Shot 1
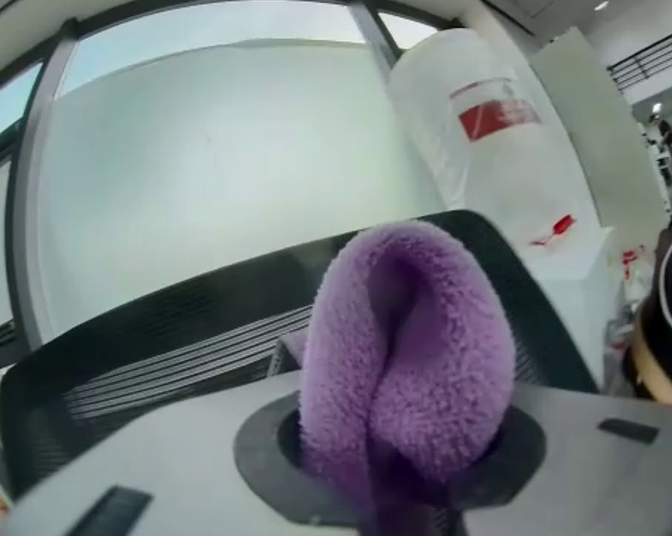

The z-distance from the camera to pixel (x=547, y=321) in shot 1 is 11.9 cm.
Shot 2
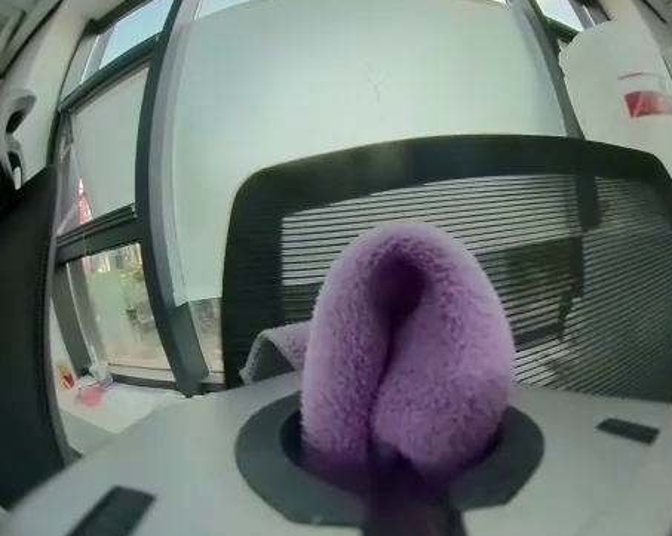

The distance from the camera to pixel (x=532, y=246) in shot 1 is 29.9 cm.
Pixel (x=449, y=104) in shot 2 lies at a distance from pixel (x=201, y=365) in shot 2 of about 143.1 cm.
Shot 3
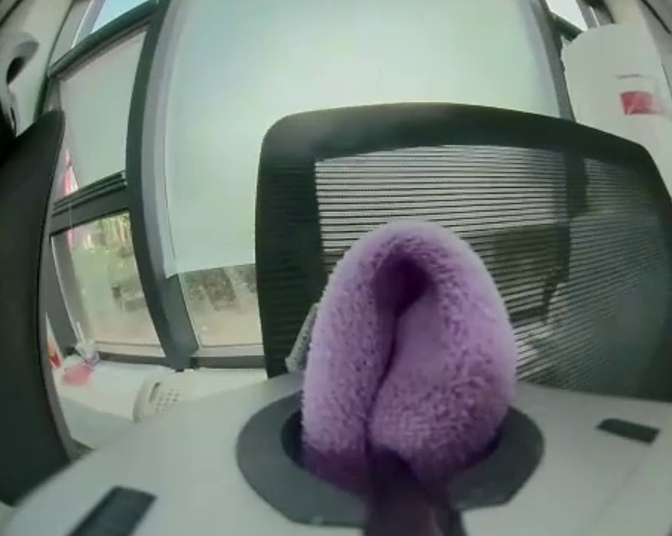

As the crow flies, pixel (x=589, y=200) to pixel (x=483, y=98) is 83.9 cm.
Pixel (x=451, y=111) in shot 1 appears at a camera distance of 31.2 cm.
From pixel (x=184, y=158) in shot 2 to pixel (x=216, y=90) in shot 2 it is 29.1 cm.
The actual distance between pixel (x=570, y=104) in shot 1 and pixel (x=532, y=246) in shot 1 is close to 144.2 cm.
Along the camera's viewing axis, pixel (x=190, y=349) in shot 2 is 83.6 cm out.
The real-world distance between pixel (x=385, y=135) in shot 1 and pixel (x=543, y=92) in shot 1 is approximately 119.9 cm.
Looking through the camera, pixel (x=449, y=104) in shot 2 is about 63.5 cm away.
